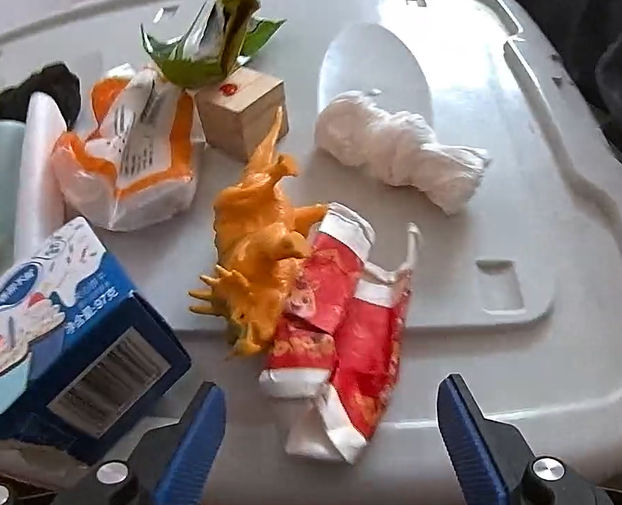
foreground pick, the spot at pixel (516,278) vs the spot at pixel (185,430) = the spot at pixel (185,430)
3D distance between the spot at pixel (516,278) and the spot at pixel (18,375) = 19.6 centimeters
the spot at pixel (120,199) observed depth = 17.6 centimeters
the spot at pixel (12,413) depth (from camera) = 9.8 centimeters
